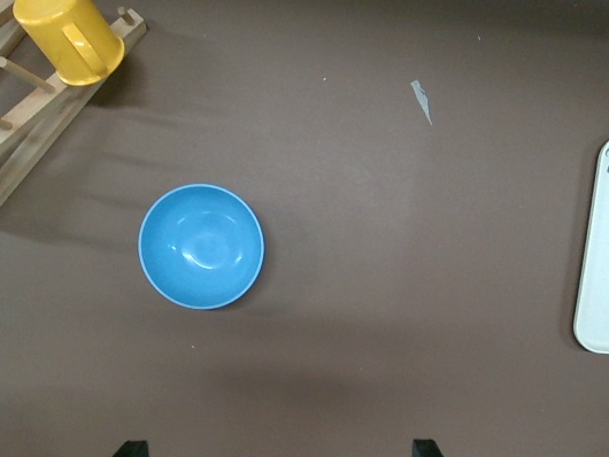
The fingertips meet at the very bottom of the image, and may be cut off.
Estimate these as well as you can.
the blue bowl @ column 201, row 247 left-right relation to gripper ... left
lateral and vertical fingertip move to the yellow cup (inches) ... left by 8 and up by 10
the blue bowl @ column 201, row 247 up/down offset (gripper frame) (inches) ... up by 3
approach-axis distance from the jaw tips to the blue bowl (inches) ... 14
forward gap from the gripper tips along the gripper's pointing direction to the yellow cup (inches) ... 10
